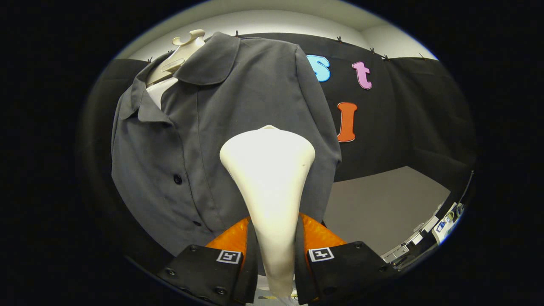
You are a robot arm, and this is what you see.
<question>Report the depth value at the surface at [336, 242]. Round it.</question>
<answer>7 centimeters.</answer>
